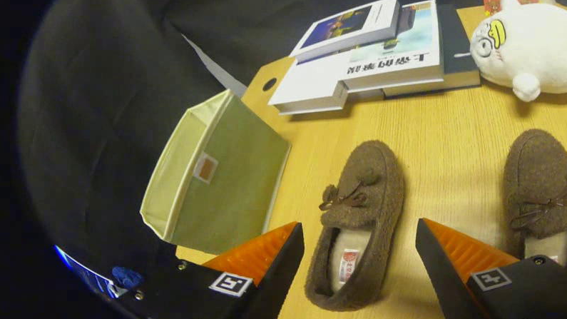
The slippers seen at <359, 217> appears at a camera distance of 219 mm.
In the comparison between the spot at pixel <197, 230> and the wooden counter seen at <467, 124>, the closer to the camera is the wooden counter seen at <467, 124>.
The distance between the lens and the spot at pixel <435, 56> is 227 mm.
